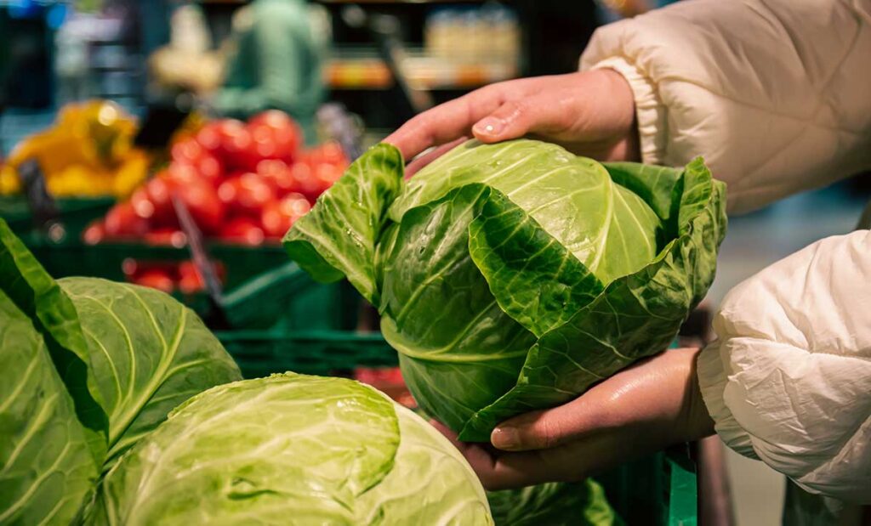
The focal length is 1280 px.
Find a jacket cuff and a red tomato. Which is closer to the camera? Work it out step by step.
Jacket cuff: at (717, 401), depth ≈ 77.4 cm
Red tomato: at (246, 194), depth ≈ 151.7 cm
Comparison: 77.4 < 151.7
Closer: jacket cuff
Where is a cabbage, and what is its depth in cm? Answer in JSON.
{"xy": [517, 268], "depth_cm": 74.7}
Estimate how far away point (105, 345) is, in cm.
72.3
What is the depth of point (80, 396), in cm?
66.3
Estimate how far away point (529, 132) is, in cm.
86.7
